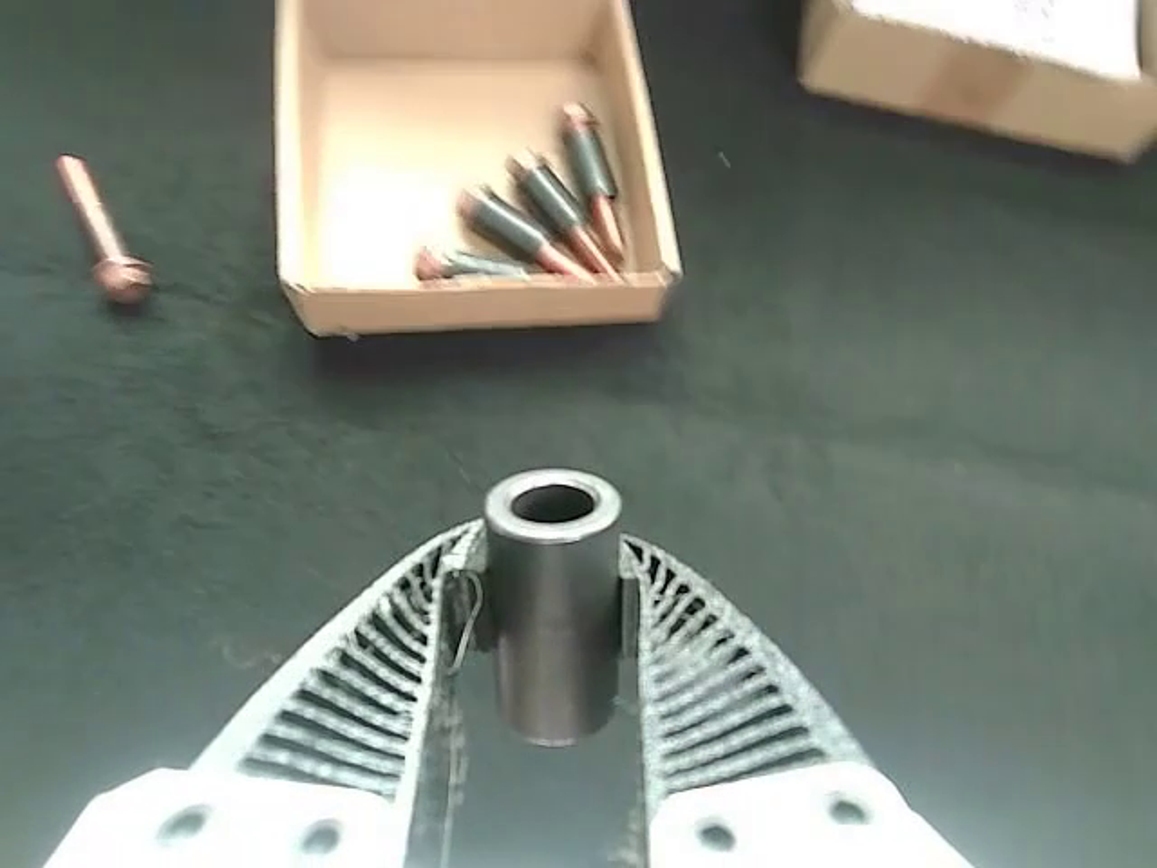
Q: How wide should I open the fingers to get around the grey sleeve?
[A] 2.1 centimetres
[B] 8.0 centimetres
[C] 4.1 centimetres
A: A
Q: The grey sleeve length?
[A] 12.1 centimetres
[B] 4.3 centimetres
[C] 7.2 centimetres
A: B
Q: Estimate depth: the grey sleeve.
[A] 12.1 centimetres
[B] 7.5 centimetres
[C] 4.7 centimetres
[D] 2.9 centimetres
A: A
